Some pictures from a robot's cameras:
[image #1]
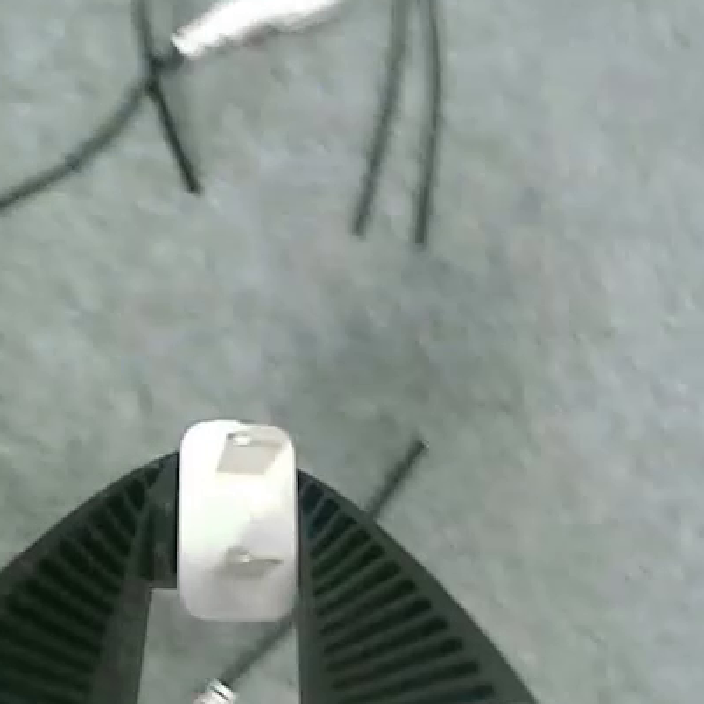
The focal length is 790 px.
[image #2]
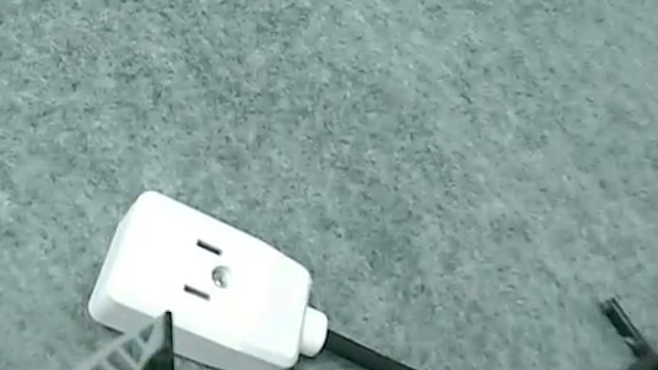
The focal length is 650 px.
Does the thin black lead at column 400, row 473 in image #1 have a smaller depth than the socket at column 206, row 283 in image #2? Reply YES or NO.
NO
